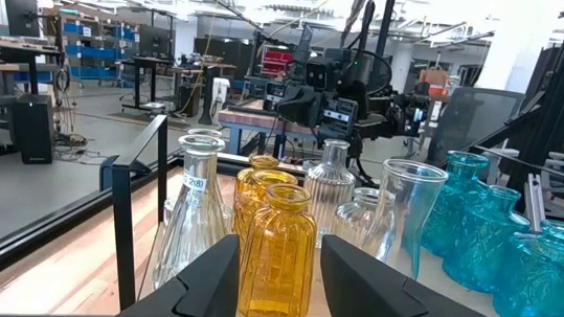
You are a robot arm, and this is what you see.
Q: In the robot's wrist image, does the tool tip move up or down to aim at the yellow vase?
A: Down.
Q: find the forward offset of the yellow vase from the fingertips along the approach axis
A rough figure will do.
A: About 14 cm.
